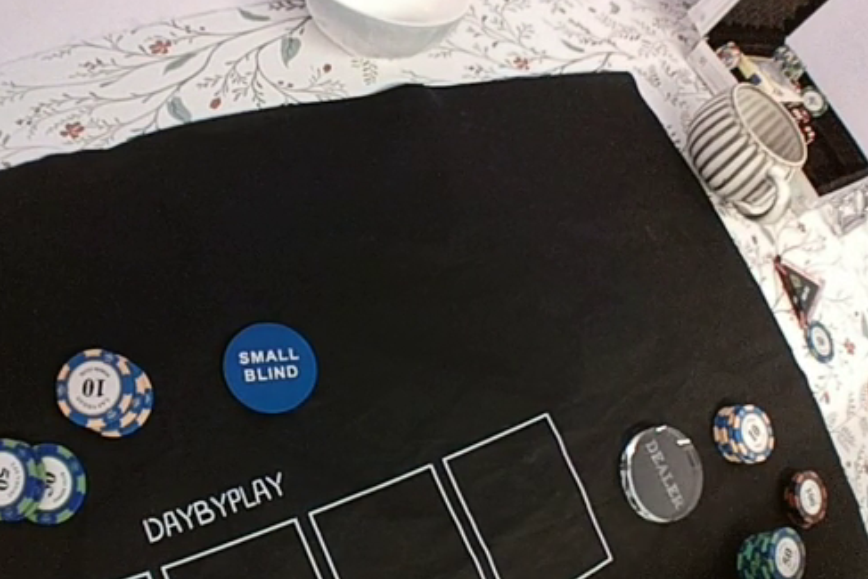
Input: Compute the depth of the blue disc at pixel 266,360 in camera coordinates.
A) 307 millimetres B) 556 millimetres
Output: A
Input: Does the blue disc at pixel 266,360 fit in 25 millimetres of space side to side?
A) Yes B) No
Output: B
